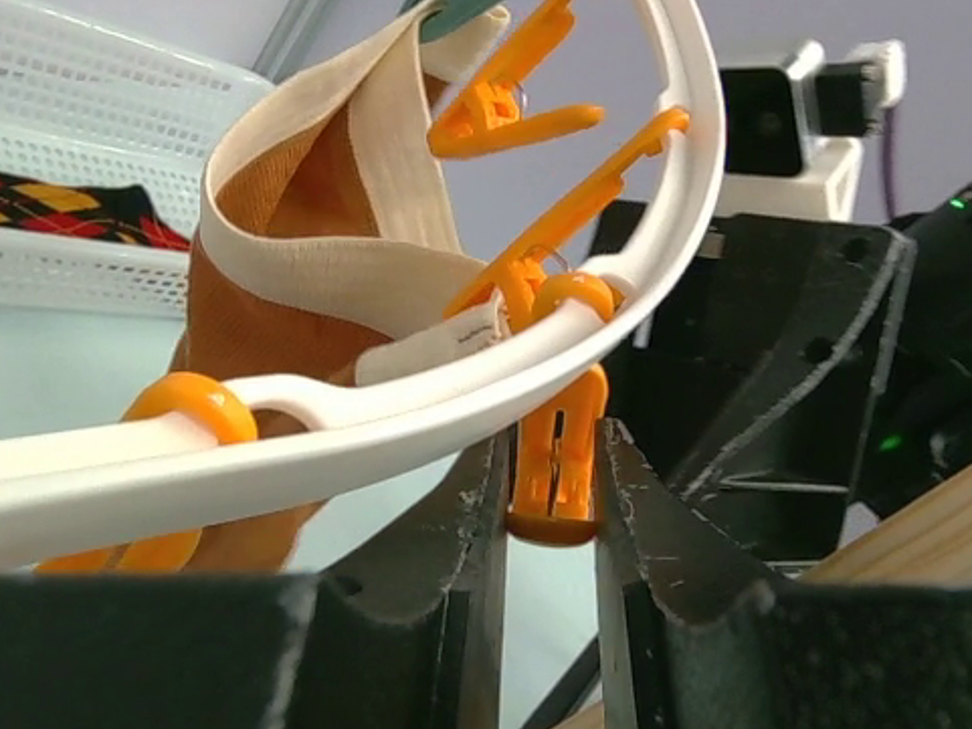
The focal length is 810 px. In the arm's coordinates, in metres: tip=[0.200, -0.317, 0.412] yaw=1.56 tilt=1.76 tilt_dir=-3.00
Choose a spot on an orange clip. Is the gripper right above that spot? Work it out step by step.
Orange clip: at (560, 441)
Spot straight below the gripper: (550, 446)
Error right in the picture: about -0.004 m
Error up in the picture: about -0.007 m
Picture right, in the arm's axes = (cos(yaw), sin(yaw)) = (cos(1.56), sin(1.56)) = (0.011, 1.000)
Picture up, in the arm's axes = (-sin(yaw), cos(yaw)) = (-1.000, 0.011)
Move = error right * picture right + error up * picture up = -0.004 * (0.011, 1.000) + (-0.007) * (-1.000, 0.011) = (0.007, -0.004) m
Target = tip + move = (0.200, -0.317) + (0.007, -0.004) = (0.207, -0.321) m
Length of the move = sqrt(0.007^2 + (-0.004)^2) = 0.008 m
Lined up (within 0.02 m)? 0.008 < 0.02, so yes
